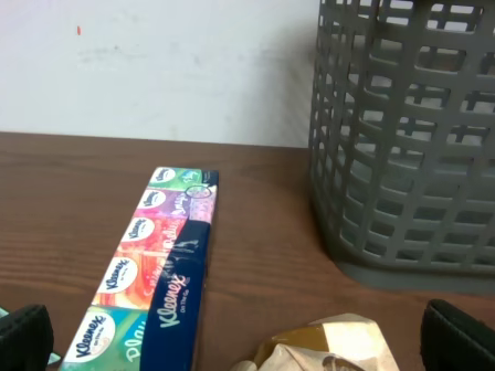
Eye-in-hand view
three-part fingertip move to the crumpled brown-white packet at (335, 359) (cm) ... 7.0 to the right, 11.3 down and 8.4 forward
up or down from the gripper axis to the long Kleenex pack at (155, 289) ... down
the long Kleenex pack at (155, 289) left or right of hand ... left
